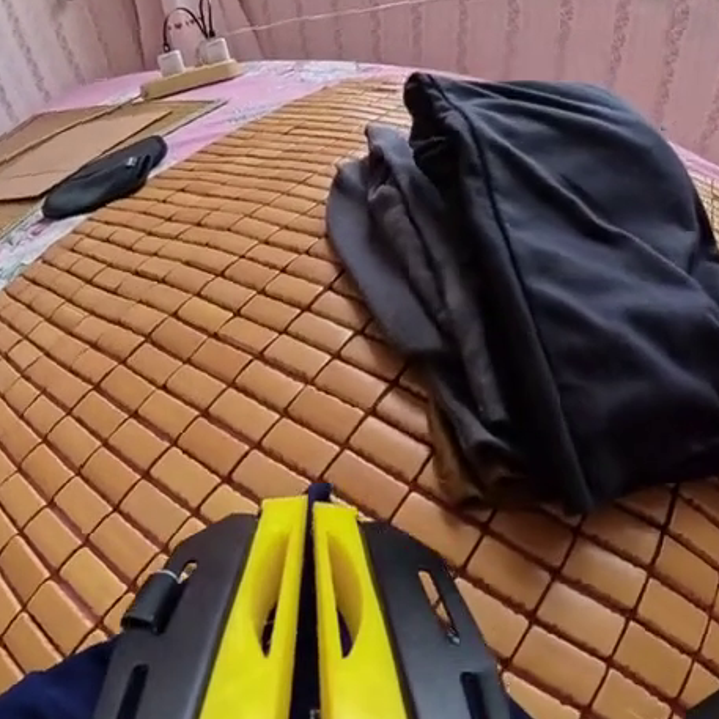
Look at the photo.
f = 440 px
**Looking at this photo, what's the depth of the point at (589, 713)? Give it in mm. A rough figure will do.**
131 millimeters

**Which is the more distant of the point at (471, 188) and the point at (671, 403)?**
the point at (471, 188)

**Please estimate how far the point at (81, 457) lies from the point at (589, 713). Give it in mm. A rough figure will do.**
300 millimeters

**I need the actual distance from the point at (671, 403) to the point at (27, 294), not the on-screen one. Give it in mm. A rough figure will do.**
493 millimeters

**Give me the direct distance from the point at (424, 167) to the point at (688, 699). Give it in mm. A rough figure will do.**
324 millimeters

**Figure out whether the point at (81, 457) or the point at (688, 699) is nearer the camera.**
the point at (688, 699)

